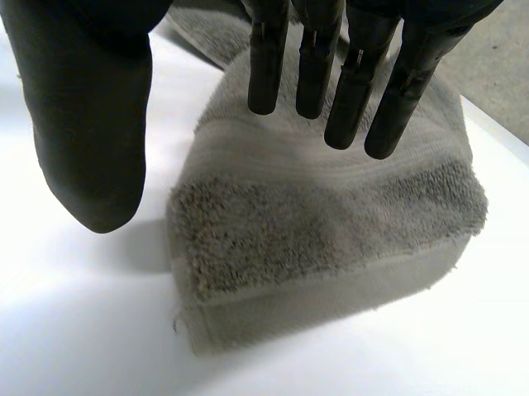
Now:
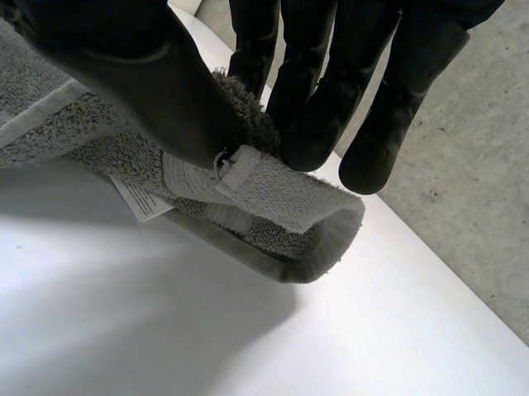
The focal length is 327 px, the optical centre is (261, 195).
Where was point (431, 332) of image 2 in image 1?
out of view
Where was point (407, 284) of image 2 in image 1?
out of view
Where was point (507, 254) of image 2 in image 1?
out of view
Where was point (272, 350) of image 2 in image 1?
out of view
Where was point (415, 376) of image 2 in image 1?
out of view
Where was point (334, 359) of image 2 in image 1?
out of view
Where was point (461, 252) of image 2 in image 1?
out of view
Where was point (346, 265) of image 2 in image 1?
out of view
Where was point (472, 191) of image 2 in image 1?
out of view
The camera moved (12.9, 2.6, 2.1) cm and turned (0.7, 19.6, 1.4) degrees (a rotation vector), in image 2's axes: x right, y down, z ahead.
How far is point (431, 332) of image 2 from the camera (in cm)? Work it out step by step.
In image 1: out of view, so can't triangulate
Depth by eye ≈ 35.4 cm
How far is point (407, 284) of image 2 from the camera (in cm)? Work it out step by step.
In image 1: out of view, so can't triangulate
Depth by eye ≈ 41.0 cm
